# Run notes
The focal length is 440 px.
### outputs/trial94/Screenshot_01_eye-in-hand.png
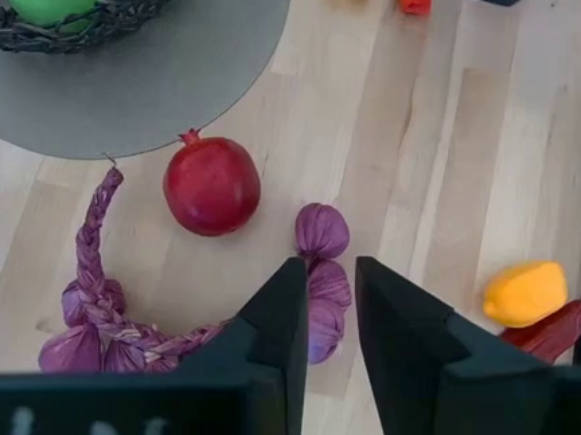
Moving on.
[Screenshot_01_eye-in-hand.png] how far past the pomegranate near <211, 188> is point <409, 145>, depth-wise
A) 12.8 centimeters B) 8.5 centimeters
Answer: B
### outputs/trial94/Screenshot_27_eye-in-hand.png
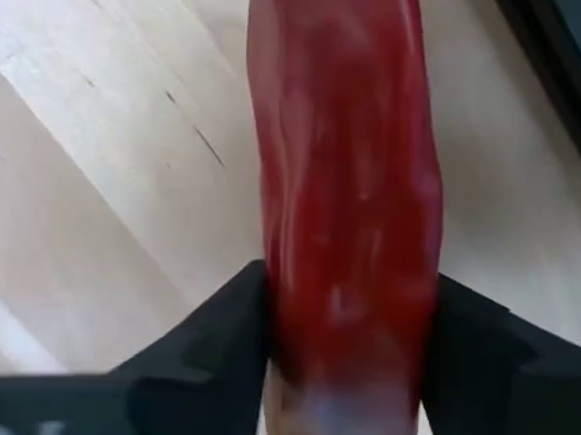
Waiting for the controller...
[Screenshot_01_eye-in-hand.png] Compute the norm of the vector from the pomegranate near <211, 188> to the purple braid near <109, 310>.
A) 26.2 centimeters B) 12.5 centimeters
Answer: B
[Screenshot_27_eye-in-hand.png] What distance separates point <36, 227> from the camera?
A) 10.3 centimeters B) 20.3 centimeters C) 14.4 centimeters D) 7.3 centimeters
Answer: A
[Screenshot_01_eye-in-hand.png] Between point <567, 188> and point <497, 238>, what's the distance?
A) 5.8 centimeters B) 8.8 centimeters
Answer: B
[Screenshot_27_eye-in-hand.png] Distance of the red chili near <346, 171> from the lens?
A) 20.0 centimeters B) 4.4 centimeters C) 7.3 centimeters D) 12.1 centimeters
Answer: C
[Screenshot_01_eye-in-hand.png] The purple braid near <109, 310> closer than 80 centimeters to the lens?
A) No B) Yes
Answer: B
